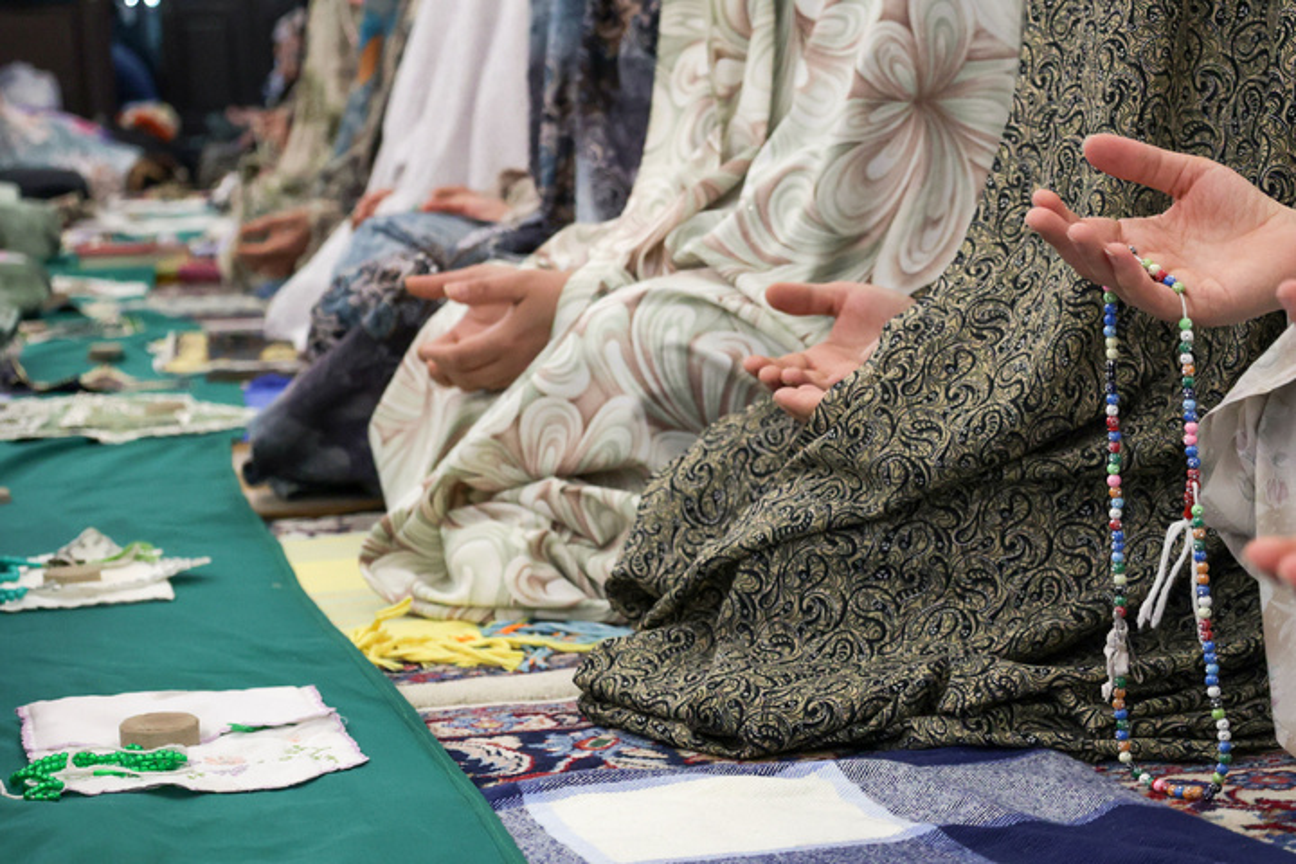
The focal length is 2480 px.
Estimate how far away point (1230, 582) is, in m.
1.582
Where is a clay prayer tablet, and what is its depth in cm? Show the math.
Pixel: (161, 729)
Endpoints: (121, 731), (197, 728)
Size in pixels = √((197 − 121)² + (731 − 728)²) = 76 px
Actual size ≈ 4.7 cm
Depth = focal length × actual size / size in pixels = 2480 × 4.7 / 76 = 153.4 cm
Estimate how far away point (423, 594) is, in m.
1.923
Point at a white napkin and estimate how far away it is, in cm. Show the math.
Pixel: (220, 749)
Endpoints: (22, 735), (357, 746)
Size in pixels = √((357 − 22)² + (746 − 735)²) = 335 px
Actual size ≈ 21.2 cm
Depth = focal length × actual size / size in pixels = 2480 × 21.2 / 335 = 156.9 cm
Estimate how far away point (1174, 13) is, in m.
1.570
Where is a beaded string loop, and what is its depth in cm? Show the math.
Pixel: (1196, 544)
Endpoints: (1131, 247), (1185, 798)
Size in pixels = √((1185 − 1131)² + (798 − 247)²) = 554 px
Actual size ≈ 32.6 cm
Depth = focal length × actual size / size in pixels = 2480 × 32.6 / 554 = 145.9 cm
